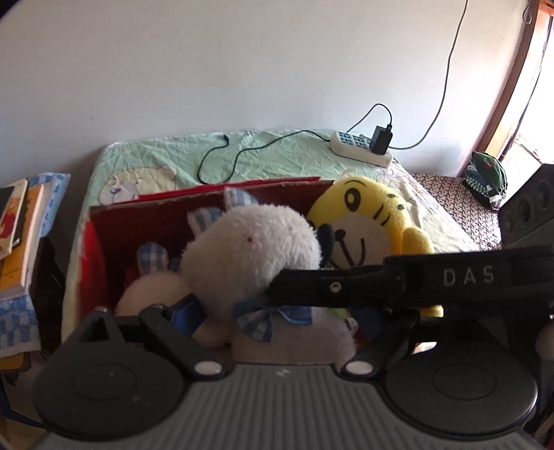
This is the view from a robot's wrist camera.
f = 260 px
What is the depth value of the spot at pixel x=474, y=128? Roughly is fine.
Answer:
About 39 inches.
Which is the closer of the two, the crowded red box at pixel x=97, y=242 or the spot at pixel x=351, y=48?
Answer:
The crowded red box at pixel x=97, y=242.
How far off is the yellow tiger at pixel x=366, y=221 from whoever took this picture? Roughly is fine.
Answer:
About 8 inches.
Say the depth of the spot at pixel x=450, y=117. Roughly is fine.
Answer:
About 35 inches.
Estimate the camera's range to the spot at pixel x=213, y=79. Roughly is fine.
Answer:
About 19 inches.
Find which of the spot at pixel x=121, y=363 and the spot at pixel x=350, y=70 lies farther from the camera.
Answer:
The spot at pixel x=350, y=70.
